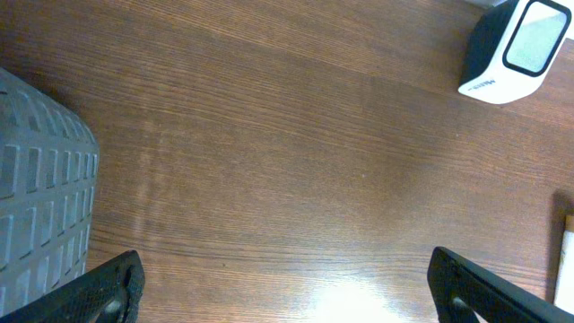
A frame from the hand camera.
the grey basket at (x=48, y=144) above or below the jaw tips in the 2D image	above
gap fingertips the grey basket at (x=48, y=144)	18.6 centimeters
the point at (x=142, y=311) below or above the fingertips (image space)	below
